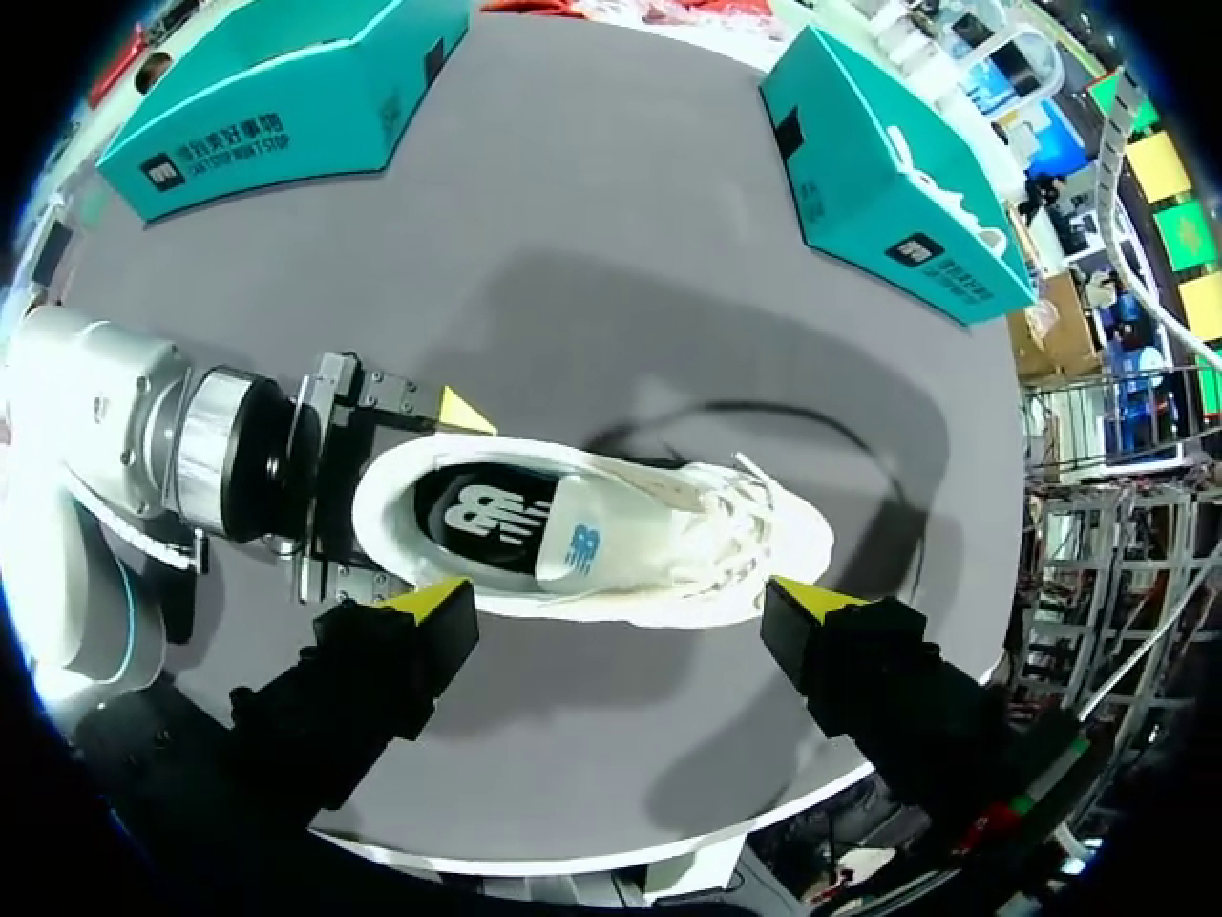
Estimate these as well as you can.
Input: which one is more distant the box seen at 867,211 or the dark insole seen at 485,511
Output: The box.
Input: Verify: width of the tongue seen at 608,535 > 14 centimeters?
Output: Nope.
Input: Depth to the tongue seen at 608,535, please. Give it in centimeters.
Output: 17.8 centimeters.
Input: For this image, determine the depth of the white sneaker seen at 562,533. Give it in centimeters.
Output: 17.8 centimeters.
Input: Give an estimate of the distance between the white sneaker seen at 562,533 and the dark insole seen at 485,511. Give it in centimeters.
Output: 5.4 centimeters.
